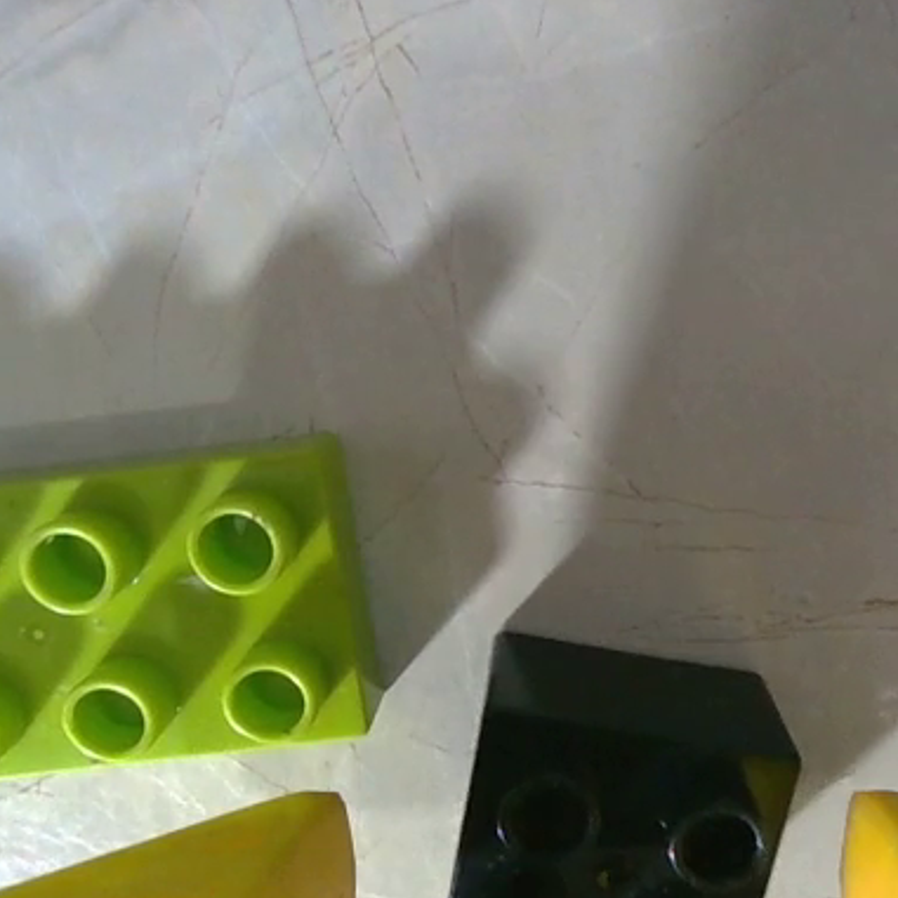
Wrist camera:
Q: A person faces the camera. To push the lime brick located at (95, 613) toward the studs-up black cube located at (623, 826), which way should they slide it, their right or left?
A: left
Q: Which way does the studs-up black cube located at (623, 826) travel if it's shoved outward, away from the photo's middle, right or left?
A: right
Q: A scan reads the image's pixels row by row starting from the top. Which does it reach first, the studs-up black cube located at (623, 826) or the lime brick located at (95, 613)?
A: the lime brick
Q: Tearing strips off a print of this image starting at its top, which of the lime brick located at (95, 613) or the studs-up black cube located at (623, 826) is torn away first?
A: the lime brick
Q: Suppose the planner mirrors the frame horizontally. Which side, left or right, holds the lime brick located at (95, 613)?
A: right
